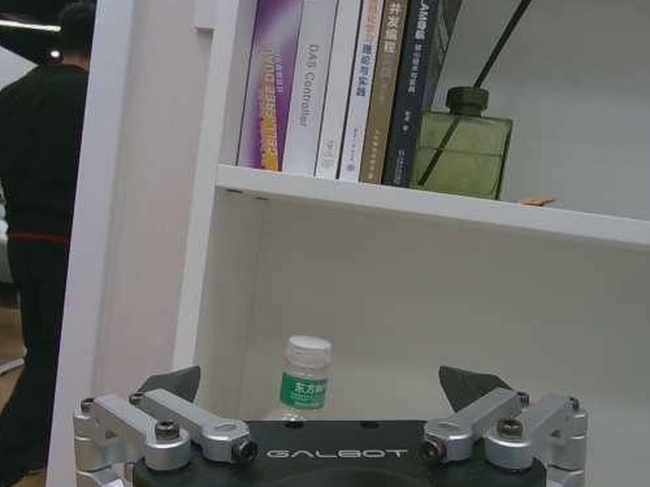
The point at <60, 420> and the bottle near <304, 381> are 17.2 inches apart.
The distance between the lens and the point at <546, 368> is 25.3 inches.
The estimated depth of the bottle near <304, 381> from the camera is 17.2 inches.
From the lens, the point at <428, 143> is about 20.3 inches away.
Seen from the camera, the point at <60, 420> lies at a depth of 26.5 inches.
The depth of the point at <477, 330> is 25.4 inches.
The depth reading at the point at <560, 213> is 15.8 inches.
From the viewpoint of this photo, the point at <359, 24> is 18.0 inches away.
